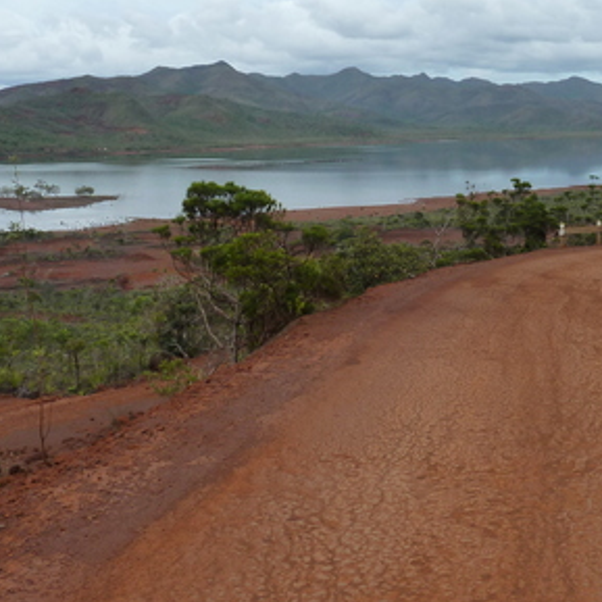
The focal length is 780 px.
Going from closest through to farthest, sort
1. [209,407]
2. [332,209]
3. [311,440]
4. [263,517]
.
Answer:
[263,517]
[311,440]
[209,407]
[332,209]

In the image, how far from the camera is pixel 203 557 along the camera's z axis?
4385mm

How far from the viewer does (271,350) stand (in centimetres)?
909

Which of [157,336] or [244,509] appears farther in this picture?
[157,336]

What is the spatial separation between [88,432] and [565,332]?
5020 mm

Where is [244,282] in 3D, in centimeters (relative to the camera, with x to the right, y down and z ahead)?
(-73, -27, 1083)

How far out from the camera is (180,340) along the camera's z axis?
1333 centimetres

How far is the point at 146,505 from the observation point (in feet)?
17.0

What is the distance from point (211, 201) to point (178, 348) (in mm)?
2409

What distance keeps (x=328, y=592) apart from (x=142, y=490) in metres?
1.92

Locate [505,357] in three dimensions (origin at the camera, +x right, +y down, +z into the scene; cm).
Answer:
(203, 57, 773)

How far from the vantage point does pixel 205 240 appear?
43.1 feet

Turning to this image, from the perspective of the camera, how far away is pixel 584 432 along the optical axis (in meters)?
5.64

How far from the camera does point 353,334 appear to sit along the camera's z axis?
9.24 m

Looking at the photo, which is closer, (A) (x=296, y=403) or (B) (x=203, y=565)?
(B) (x=203, y=565)

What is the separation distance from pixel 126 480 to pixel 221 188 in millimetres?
7412

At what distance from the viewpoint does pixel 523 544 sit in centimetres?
411

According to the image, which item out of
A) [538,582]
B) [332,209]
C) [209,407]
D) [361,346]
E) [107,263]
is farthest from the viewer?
[332,209]

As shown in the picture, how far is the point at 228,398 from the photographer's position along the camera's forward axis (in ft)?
23.9

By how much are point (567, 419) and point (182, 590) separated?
319 cm

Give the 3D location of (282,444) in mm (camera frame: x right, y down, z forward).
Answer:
(-109, 1014, 5960)

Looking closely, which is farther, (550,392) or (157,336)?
(157,336)

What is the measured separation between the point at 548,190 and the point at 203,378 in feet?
159
